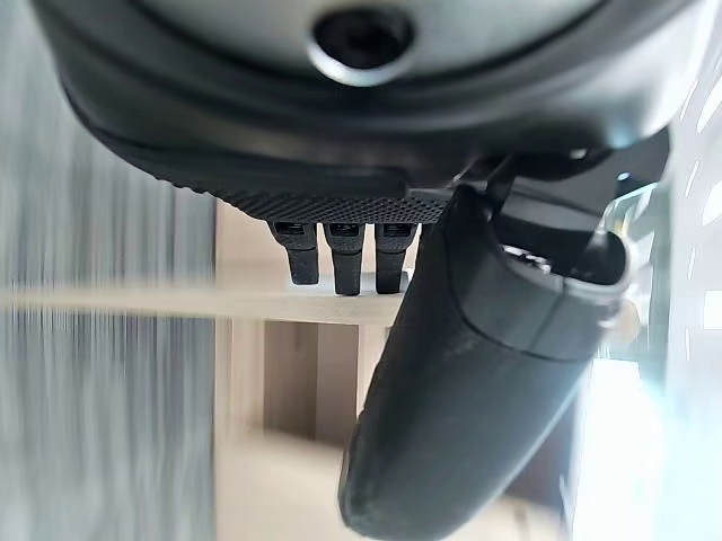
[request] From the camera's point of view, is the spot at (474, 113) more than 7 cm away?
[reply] no
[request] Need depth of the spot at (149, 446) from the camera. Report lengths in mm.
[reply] 712 mm.
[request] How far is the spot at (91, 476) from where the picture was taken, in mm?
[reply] Estimated at 621 mm.
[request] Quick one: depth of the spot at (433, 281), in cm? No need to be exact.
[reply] About 7 cm from the camera.
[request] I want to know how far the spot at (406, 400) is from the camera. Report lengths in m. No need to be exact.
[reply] I'd say 0.08 m.
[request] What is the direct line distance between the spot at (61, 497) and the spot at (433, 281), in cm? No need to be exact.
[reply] Around 84 cm.
